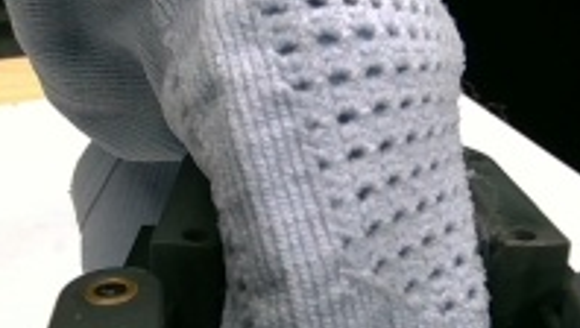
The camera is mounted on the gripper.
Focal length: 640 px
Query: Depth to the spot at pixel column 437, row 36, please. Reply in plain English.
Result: From where the picture was taken, the spot at pixel column 437, row 36 is about 8.0 centimeters away.
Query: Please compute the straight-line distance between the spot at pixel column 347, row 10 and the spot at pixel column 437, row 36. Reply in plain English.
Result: As the crow flies, the spot at pixel column 347, row 10 to the spot at pixel column 437, row 36 is 1.4 centimeters.
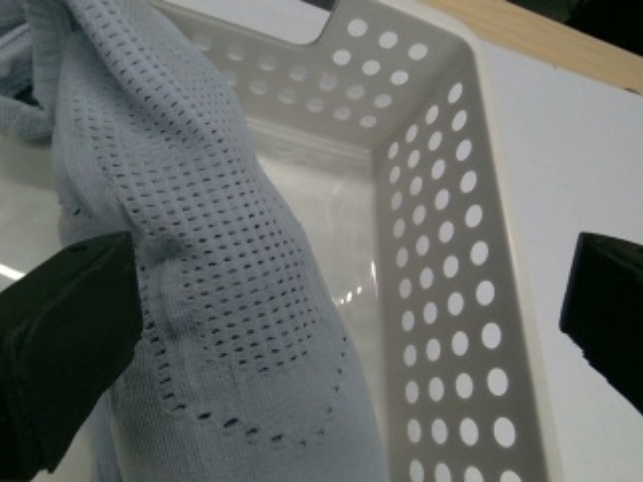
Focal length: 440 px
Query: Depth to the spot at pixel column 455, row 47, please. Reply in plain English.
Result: From where the picture was taken, the spot at pixel column 455, row 47 is about 18.5 centimeters away.
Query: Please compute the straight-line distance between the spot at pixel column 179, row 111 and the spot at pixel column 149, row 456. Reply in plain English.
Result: As the crow flies, the spot at pixel column 179, row 111 to the spot at pixel column 149, row 456 is 8.9 centimeters.
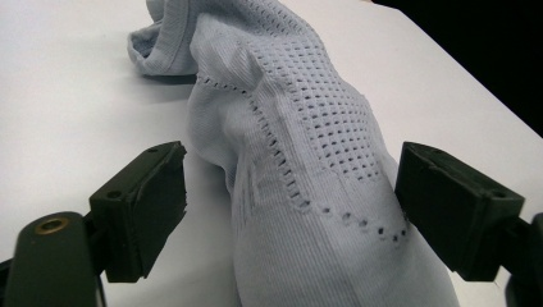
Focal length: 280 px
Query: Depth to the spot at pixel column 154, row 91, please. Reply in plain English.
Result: From where the picture was taken, the spot at pixel column 154, row 91 is about 18.8 centimeters away.
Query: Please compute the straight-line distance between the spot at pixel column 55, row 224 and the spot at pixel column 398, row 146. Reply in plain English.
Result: As the crow flies, the spot at pixel column 55, row 224 to the spot at pixel column 398, row 146 is 24.8 centimeters.
